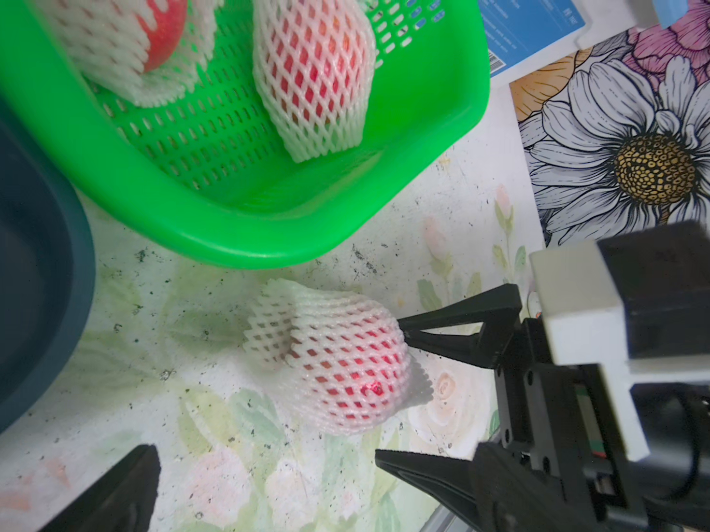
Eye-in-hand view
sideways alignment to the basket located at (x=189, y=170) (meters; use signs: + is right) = -0.072
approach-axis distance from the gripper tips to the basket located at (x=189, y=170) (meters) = 0.124
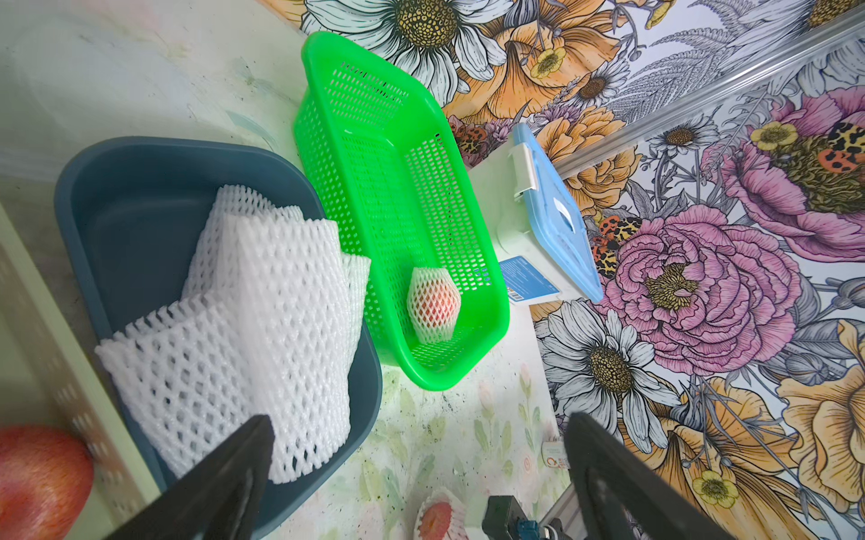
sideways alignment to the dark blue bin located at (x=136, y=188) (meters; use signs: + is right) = -0.208
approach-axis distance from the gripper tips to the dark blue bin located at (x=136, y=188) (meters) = 0.156
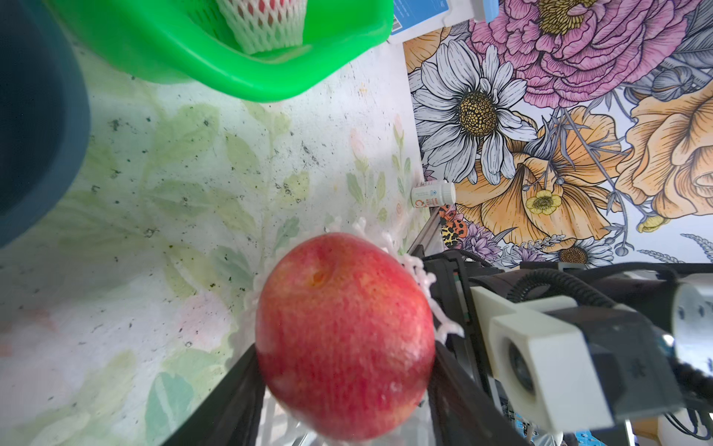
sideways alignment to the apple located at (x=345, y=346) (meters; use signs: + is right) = -0.001
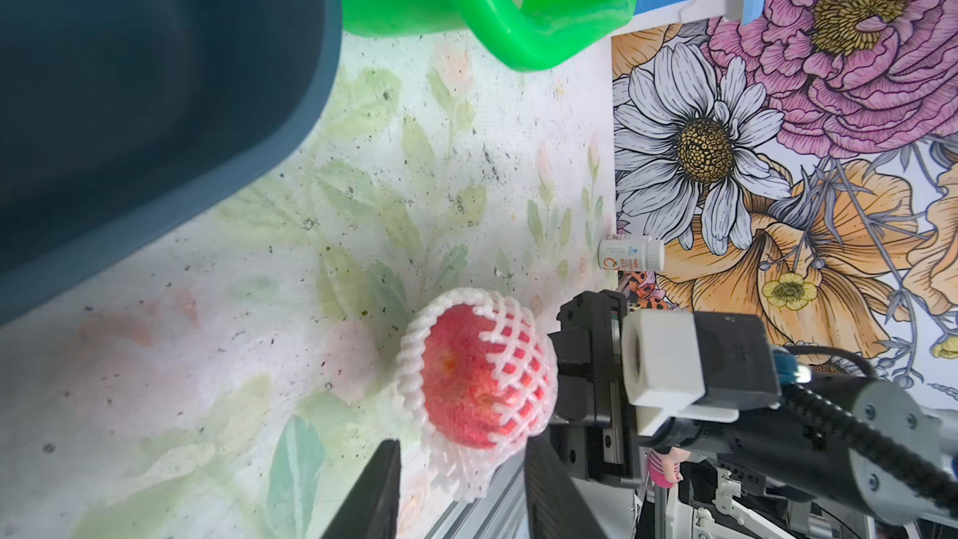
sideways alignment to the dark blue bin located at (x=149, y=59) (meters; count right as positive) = -0.096
